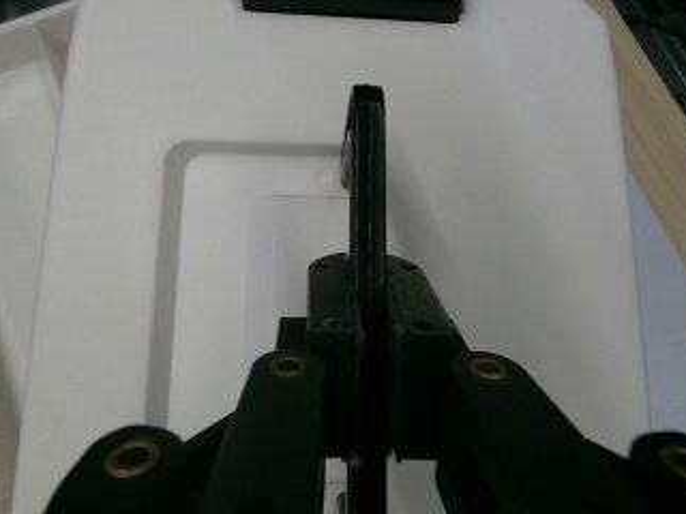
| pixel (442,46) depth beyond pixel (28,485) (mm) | 48 |
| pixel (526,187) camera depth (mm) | 142 |
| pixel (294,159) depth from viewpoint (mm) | 140 |
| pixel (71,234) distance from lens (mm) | 118 |
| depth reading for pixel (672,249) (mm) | 361 |
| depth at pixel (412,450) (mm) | 78 |
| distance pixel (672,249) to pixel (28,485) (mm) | 414 |
